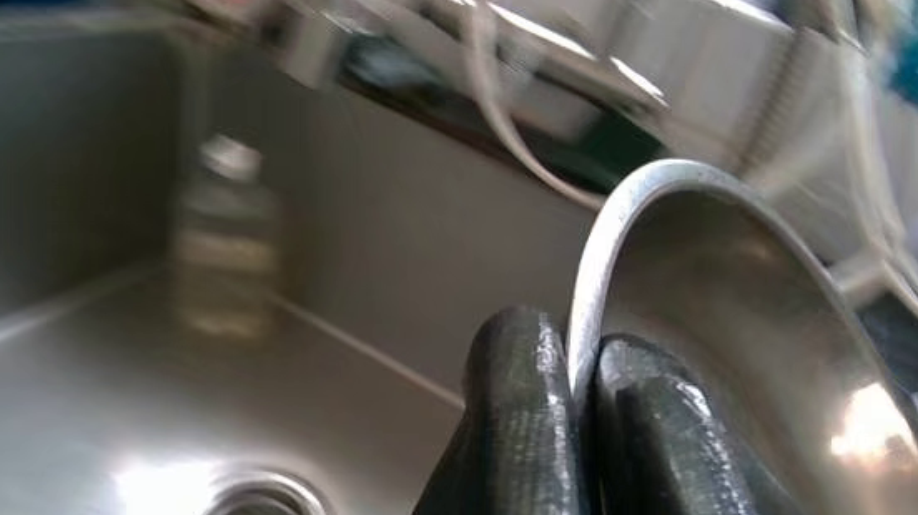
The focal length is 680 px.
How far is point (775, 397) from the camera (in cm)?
19.9
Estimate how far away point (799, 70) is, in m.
0.418
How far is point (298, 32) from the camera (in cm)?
50.0
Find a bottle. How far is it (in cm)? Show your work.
Pixel: (227, 223)
Edges: (177, 236), (276, 236)
Apparent size = 276 - 177 = 99 px
True size ≈ 7.9 cm
Distance from the camera = focal length · true size / apparent size = 680 · 7.9 / 99 = 54.3 cm
